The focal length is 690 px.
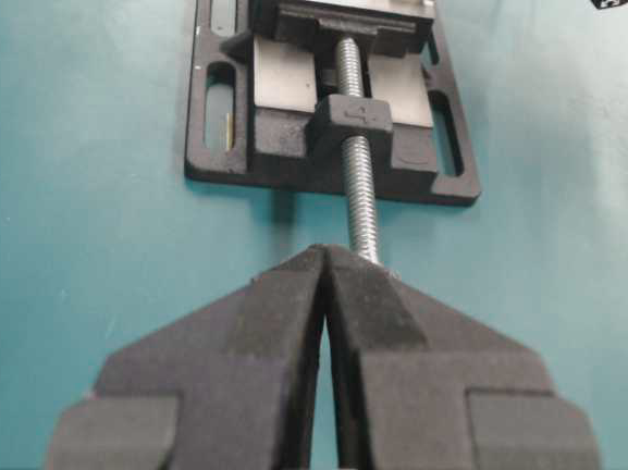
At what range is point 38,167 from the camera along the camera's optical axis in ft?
1.14

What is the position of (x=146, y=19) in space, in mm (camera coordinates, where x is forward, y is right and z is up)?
(433, -105, 136)

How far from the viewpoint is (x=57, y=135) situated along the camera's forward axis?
1.184ft

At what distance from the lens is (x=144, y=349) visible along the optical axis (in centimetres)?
8.7

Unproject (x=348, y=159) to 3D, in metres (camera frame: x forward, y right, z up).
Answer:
(0.334, 0.017, 0.036)

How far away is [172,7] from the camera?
44.6 centimetres

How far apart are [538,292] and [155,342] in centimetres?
31.5

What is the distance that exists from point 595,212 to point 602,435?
0.14m

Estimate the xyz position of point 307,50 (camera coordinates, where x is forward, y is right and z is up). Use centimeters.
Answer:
(40.1, -0.4, 10.7)

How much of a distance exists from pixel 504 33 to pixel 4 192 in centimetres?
36.4

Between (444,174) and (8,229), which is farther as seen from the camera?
(444,174)

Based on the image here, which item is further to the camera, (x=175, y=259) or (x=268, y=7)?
(x=268, y=7)

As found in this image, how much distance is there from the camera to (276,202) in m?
0.37

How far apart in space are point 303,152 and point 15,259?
0.485 feet

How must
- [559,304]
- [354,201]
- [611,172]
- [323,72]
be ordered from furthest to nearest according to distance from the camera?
[611,172]
[323,72]
[559,304]
[354,201]

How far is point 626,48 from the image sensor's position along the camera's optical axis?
1.761 ft

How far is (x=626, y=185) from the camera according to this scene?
0.44 metres

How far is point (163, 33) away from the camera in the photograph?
42.8 cm

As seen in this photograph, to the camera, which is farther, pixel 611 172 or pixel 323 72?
pixel 611 172

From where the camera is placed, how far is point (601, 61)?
518 mm

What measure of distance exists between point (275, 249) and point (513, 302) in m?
0.13

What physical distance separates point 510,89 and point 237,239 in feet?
0.77

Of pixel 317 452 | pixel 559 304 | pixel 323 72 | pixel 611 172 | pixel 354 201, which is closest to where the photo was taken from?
pixel 317 452
